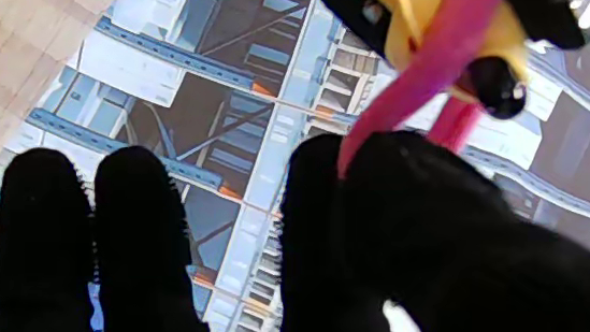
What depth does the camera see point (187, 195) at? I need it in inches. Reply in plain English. Looking through the camera, point (187, 195) is about 21.9 inches away.
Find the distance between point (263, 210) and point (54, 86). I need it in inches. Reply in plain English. From point (263, 210) to point (54, 86) it is 9.8 inches.
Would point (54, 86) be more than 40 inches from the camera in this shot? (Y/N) N
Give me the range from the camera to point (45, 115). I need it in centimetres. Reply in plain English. Point (45, 115) is at a depth of 55.2 centimetres.
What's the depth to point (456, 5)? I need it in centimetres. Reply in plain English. Point (456, 5) has a depth from the camera of 12.3 centimetres.
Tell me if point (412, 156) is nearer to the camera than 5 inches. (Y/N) Y
